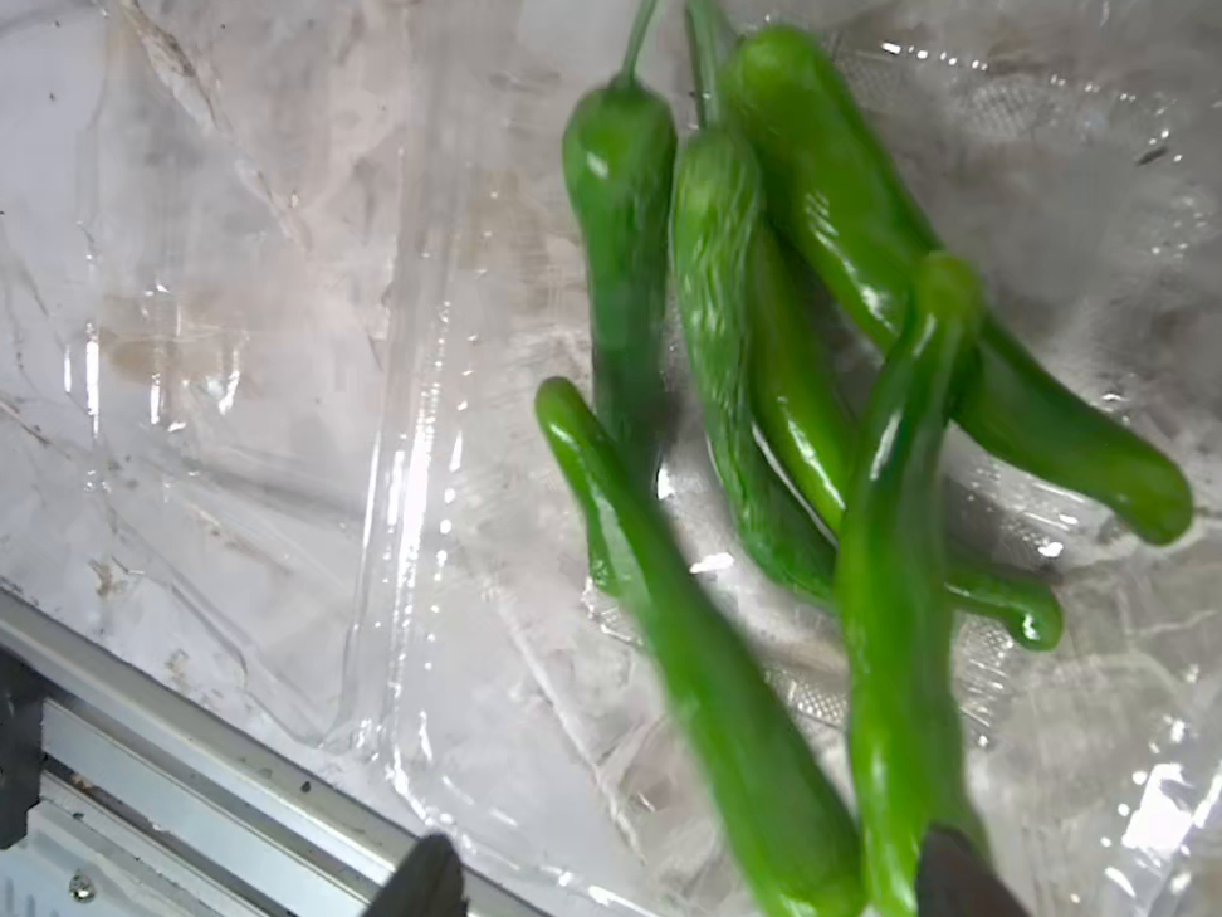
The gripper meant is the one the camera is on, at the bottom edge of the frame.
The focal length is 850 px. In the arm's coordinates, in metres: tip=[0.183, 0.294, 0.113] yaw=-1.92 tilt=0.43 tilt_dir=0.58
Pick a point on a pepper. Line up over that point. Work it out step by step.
Pepper: pixel (888, 571)
Where the gripper would land: (828, 603)
Gap right in the picture ≈ 0.014 m
Gap up in the picture ≈ 0.019 m
Picture right, in the arm's axes = (cos(yaw), sin(yaw)) = (cos(-1.92), sin(-1.92)) = (-0.342, -0.940)
Picture up, in the arm's axes = (-sin(yaw), cos(yaw)) = (0.940, -0.342)
Move = gap right · picture right + gap up · picture up = 0.014 · (-0.342, -0.940) + 0.019 · (0.940, -0.342) = (0.013, -0.020) m
New position = tip + move = (0.183, 0.294) + (0.013, -0.020) = (0.196, 0.274) m
Distance to move = √(0.013² + (-0.020)²) = 0.024 m
Lined up already (within 0.02 m)? 0.024 ≥ 0.02, so no
